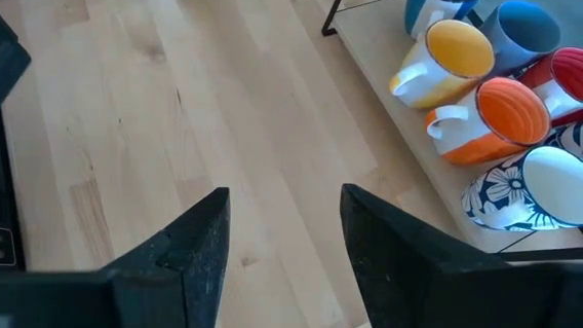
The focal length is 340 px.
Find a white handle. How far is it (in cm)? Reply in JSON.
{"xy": [452, 111], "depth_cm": 37.9}
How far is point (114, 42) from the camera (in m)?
0.51
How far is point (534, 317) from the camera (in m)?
0.04
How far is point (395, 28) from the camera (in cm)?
53.0
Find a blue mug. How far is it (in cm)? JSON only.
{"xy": [519, 28], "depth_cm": 45.1}
